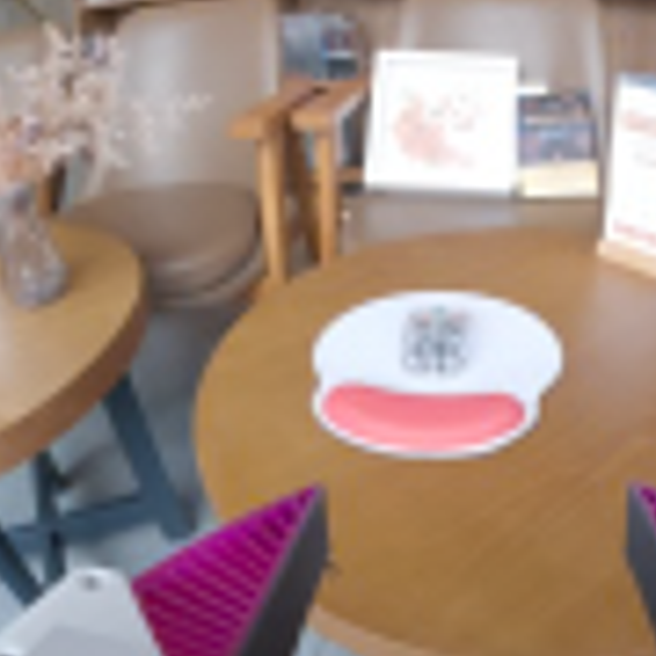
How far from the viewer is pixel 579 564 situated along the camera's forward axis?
0.388 m

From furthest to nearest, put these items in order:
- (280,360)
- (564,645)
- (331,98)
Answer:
1. (331,98)
2. (280,360)
3. (564,645)

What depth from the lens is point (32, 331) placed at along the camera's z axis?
27.91 inches

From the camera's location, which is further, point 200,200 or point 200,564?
point 200,200

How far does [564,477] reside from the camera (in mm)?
458

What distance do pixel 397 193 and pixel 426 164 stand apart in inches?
3.25

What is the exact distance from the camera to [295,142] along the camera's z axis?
1438mm

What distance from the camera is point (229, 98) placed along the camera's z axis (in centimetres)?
136.8

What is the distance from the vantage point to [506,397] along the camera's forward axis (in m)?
0.531

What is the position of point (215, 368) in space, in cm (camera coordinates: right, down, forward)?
(-11.4, 4.1, 63.1)

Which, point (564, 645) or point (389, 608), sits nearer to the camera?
point (564, 645)

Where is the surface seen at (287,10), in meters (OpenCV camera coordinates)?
(-0.209, -1.225, 2.300)

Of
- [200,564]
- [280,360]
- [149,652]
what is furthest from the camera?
[280,360]

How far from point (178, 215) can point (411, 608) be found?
1031 mm

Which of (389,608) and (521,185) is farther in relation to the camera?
(521,185)

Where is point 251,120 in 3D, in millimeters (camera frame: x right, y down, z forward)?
(-138, -339, 1028)

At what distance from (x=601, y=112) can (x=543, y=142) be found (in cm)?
15.5

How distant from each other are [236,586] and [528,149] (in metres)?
1.200

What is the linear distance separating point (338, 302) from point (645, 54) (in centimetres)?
209.6

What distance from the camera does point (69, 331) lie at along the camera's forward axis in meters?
0.701

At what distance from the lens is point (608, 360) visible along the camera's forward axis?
0.568 metres

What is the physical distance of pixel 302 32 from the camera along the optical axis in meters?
2.145

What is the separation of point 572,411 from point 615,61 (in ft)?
7.082
